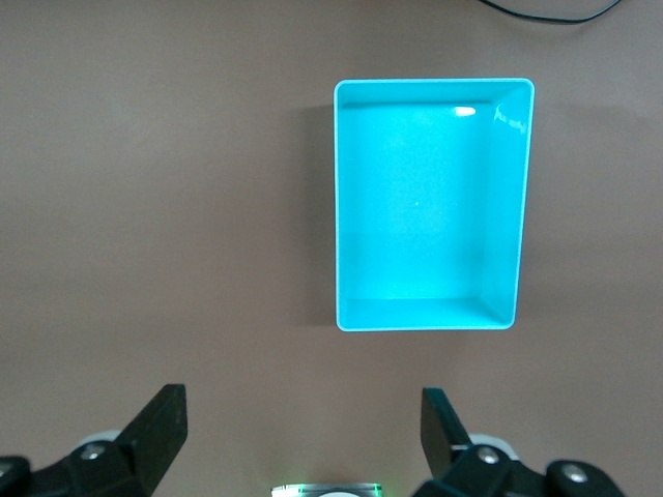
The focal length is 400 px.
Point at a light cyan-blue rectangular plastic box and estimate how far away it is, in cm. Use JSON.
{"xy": [433, 150], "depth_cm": 59.0}
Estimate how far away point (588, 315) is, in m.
0.642
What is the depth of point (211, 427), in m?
0.686
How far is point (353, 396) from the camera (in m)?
0.672
